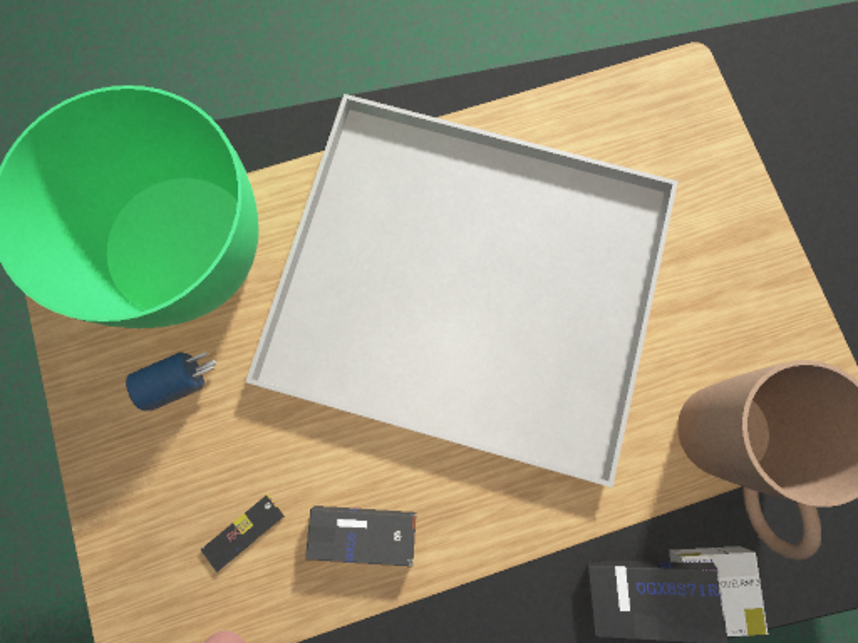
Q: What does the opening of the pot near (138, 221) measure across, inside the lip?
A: about 6.5 inches
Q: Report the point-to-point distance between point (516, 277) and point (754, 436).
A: about 9.1 inches
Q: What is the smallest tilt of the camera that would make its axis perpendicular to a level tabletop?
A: about 11 degrees
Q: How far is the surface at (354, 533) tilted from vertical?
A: about 90 degrees
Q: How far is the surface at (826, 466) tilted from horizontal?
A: about 87 degrees
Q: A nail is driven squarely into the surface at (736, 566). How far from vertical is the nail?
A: about 0 degrees
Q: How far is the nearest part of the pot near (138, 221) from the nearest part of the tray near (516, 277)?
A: about 1.0 inches
